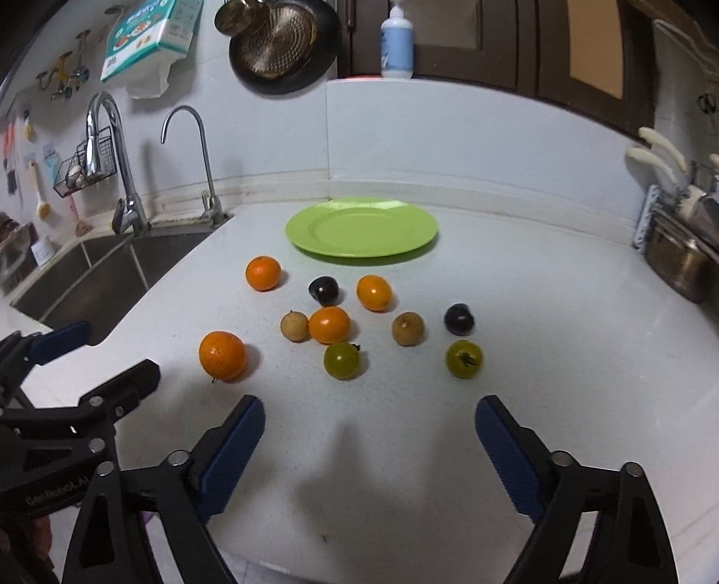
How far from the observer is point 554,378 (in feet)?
0.663

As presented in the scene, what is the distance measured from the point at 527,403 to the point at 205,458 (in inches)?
8.49

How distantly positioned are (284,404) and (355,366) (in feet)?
0.196

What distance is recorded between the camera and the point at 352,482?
0.149 m

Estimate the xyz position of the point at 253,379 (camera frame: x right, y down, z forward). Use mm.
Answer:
(-85, 69, 214)

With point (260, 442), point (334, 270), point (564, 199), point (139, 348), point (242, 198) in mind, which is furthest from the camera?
point (242, 198)

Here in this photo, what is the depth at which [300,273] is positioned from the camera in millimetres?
340

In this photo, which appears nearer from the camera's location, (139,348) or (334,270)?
(139,348)

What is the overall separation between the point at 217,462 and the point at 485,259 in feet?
1.242

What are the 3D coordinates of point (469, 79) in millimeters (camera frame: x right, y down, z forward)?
(209, -428, 434)

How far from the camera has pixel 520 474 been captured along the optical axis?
6.1cm

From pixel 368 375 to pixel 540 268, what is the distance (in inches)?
11.69

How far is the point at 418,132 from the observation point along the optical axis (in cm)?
46.8

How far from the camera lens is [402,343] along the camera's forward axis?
0.771ft

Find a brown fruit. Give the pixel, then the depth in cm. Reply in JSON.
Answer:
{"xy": [295, 326], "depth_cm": 23.8}

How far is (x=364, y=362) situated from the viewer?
0.749ft

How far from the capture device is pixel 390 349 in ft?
0.786

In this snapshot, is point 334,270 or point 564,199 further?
point 564,199
